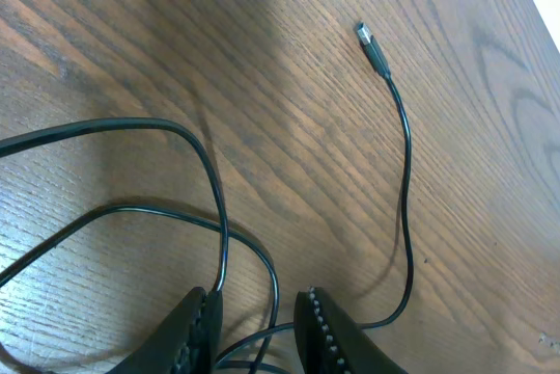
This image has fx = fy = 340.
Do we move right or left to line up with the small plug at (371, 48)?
right

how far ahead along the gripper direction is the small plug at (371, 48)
0.20m

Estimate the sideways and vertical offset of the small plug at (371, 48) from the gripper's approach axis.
right: 0.08m and up: 0.06m

